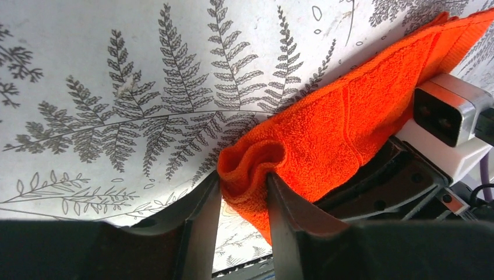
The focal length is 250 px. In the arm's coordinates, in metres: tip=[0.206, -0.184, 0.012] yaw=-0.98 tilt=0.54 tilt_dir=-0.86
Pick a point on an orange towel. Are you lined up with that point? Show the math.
Orange towel: pixel (313, 144)
Where the gripper would land: (243, 175)
Error right in the image ≈ 0.047 m
Error up in the image ≈ 0.007 m
Image right, in the arm's axes = (cos(yaw), sin(yaw)) = (cos(-0.98), sin(-0.98)) = (0.557, -0.830)
Image up, in the arm's axes = (-sin(yaw), cos(yaw)) = (0.830, 0.557)
Move = error right × image right + error up × image up = 0.047 × (0.557, -0.830) + 0.007 × (0.830, 0.557) = (0.032, -0.035) m
New position = tip + move = (0.206, -0.184) + (0.032, -0.035) = (0.238, -0.219) m
Length of the move = √(0.032² + (-0.035)²) = 0.047 m
Lined up (within 0.02 m)? 0.047 ≥ 0.02, so no
